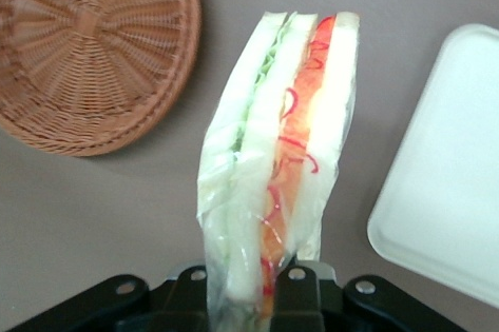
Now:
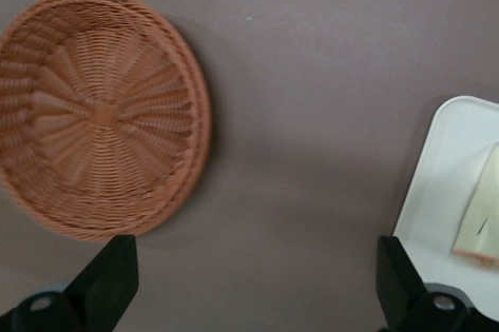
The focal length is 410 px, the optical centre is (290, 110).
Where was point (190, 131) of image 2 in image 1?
[177, 47]
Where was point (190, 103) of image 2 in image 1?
[180, 17]
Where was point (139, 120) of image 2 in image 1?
[124, 31]
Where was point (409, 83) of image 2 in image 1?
[418, 10]
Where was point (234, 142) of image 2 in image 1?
[224, 64]
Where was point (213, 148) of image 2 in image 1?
[201, 68]
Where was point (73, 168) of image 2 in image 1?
[50, 80]
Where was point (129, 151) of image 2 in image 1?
[111, 64]
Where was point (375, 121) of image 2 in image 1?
[377, 50]
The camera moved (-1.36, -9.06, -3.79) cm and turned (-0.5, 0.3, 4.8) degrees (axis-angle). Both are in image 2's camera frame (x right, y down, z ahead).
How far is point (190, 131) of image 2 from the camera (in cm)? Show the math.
Same point in image 1: (177, 47)
Lens distortion: small
Corrected for the turn = (177, 47) rotated by (0.5, -0.3, -4.8) degrees = (170, 53)
Parallax in y = 53 - 131 = -78 px
Pixels from centre = 53 - 110 = -57 px
Depth = (focal length * move down - pixels from centre * move ahead) / parallax = (410 * (-9.06) - (-57) * (-3.79)) / (-78) = (-3714.6 - 216.03) / (-78) = -3930.63 / (-78) = 50.4 cm
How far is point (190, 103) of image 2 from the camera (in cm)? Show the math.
Same point in image 1: (180, 17)
Lens distortion: small
Corrected for the turn = (180, 17) rotated by (0.5, -0.3, -4.8) degrees = (170, 23)
Parallax in y = 23 - 103 = -80 px
Pixels from centre = 23 - 110 = -87 px
Depth = (focal length * move down - pixels from centre * move ahead) / parallax = (410 * (-9.06) - (-87) * (-3.79)) / (-80) = (-3714.6 - 329.73) / (-80) = -4044.33 / (-80) = 50.6 cm
